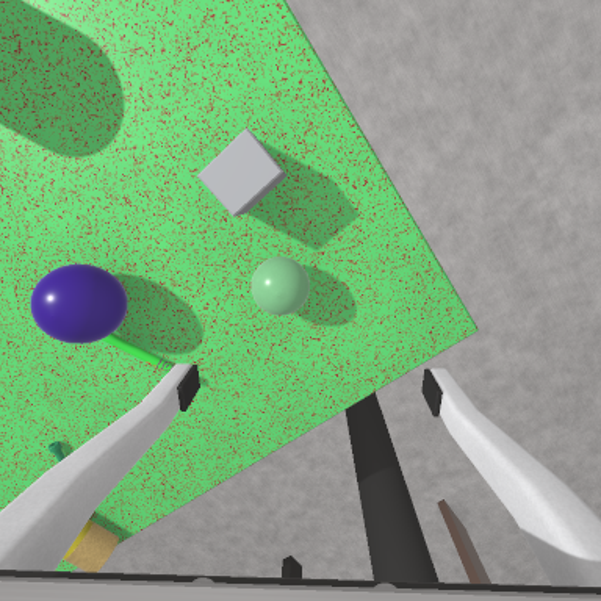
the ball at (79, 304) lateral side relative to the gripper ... left
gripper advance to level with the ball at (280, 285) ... 7.7 centimeters
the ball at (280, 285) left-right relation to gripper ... left
